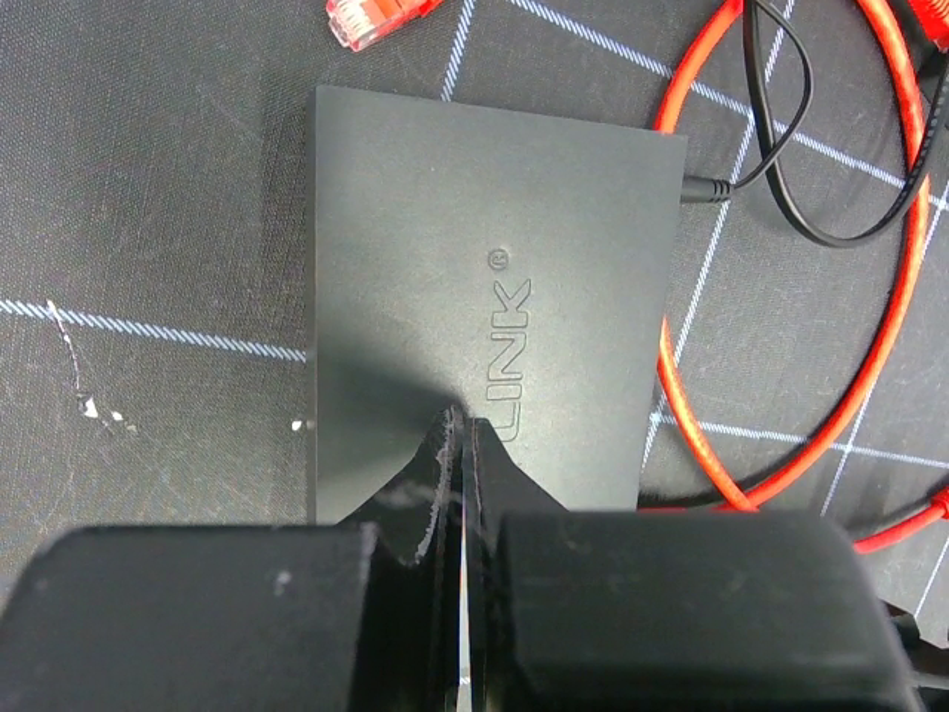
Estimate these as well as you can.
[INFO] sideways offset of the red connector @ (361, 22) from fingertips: Left 2 cm
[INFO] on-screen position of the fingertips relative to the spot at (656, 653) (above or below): Above
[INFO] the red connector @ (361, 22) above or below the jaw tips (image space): Above
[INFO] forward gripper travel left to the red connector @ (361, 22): 6 cm
